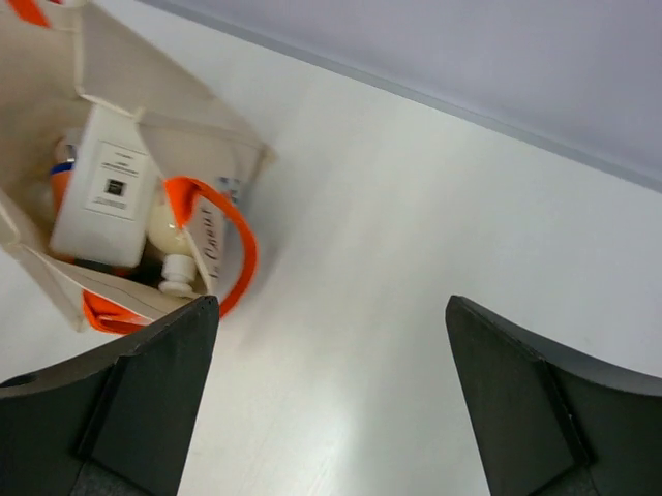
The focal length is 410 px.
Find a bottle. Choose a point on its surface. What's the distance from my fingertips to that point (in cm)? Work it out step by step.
Where the fingertips would meet: pixel (330, 305), depth ≈ 14.9 cm
Bottle: pixel (180, 269), depth ≈ 40.6 cm
Forward = object depth - fingertip depth = 40.6 - 14.9 = 25.7 cm
Right of the fingertips ≈ -15.3 cm
Down from the fingertips ≈ -0.2 cm
Straight-line distance = sqrt(forward^2 + right^2 + down^2) = sqrt(25.7^2 + (-15.3)^2 + (-0.2)^2) = 29.9 cm
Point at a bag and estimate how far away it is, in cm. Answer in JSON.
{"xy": [84, 71], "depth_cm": 31.8}
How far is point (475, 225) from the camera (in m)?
0.51
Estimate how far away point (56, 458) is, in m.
0.07
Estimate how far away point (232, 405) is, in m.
0.47
